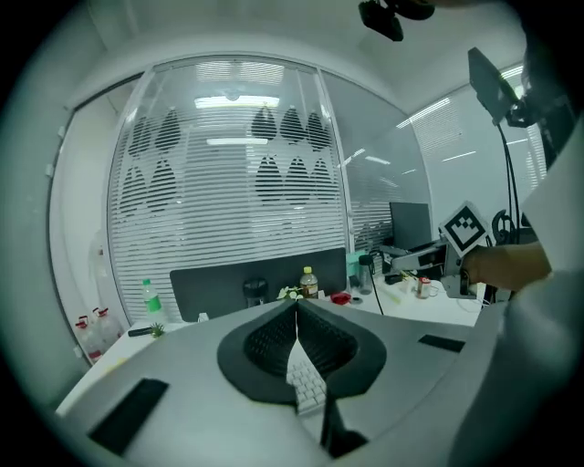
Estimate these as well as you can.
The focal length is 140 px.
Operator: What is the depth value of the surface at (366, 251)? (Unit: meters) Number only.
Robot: 0.772
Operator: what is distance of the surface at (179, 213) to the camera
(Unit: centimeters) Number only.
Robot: 49.4
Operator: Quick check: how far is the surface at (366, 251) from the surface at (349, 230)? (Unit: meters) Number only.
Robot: 0.201
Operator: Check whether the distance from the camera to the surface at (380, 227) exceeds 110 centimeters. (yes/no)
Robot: No.
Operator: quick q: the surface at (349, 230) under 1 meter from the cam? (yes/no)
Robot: Yes.
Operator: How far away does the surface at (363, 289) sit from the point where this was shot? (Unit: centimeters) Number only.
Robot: 61.1
